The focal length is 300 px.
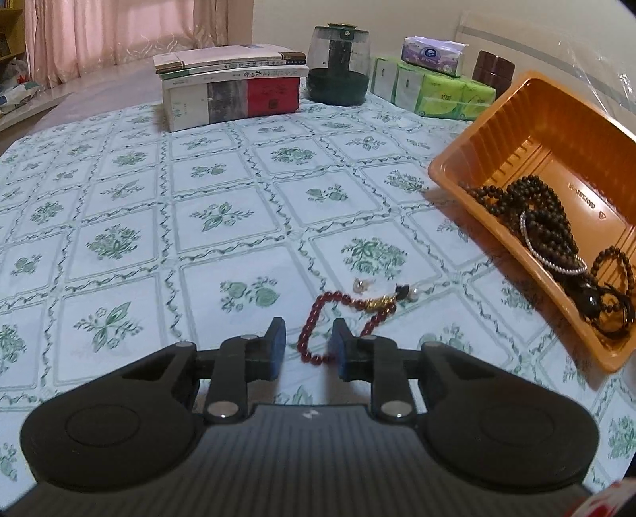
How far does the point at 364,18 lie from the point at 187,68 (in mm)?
1224

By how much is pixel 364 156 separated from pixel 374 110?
204 mm

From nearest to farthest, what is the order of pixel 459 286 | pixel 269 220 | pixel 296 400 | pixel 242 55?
pixel 296 400
pixel 459 286
pixel 269 220
pixel 242 55

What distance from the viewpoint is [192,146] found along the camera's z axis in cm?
33.3

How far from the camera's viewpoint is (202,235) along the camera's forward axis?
217 mm

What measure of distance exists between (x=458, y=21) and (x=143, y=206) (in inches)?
76.57

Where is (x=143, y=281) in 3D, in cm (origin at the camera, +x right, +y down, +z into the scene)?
(-11.4, 2.0, 17.9)

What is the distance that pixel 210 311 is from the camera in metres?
0.169

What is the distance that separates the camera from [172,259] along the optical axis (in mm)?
196

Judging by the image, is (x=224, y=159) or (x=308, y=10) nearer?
(x=224, y=159)

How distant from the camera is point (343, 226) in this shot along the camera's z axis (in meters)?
0.240

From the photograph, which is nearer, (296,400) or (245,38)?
(296,400)

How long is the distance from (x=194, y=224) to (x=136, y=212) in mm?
65

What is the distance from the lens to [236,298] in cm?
17.9

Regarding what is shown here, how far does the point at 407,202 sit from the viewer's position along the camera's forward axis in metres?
0.273

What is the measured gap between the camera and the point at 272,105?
42.9 centimetres

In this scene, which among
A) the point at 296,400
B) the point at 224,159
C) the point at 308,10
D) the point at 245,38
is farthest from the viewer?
the point at 245,38

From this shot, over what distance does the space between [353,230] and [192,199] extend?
146mm

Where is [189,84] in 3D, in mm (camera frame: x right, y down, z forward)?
(-170, -236, 342)

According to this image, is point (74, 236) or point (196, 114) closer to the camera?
point (74, 236)

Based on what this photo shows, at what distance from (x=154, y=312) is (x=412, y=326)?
160 millimetres

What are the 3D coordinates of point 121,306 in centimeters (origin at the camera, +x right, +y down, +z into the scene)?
(-12.3, 3.5, 16.2)

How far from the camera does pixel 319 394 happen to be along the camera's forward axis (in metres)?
0.140
